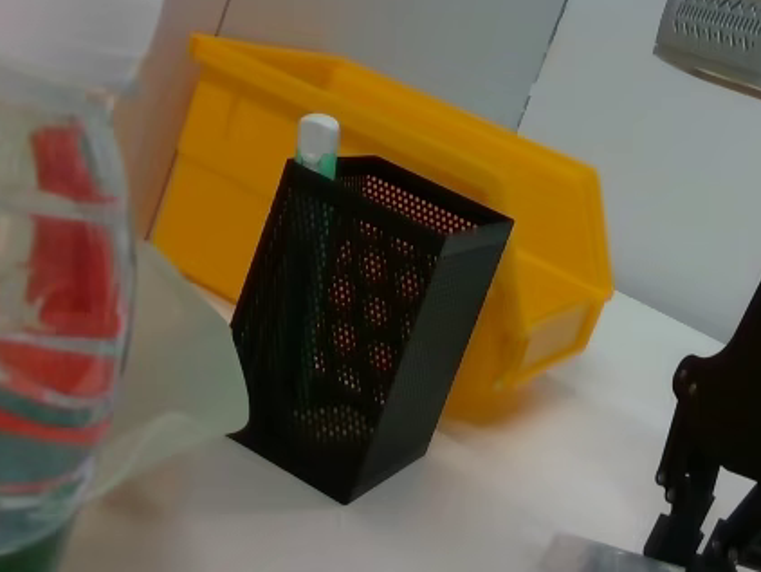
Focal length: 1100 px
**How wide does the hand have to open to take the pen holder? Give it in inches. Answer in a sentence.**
Edge to edge, the pen holder spans 3.7 inches.

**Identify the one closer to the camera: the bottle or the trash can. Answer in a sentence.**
Comparing the bottle and the trash can, the smaller distance from the camera belongs to the bottle.

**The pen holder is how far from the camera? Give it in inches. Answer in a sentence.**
The pen holder has a depth from the camera of 15.7 inches.

